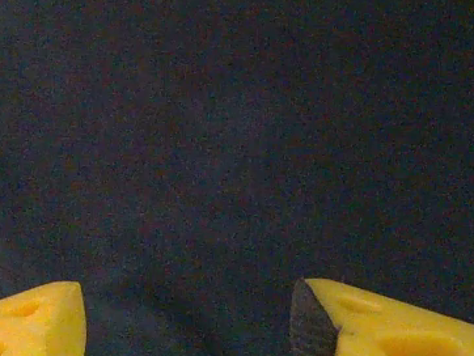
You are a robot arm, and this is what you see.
does the black cloth at (335, 83) fall within 3.7 cm of gripper tips
Reply YES or NO.
NO
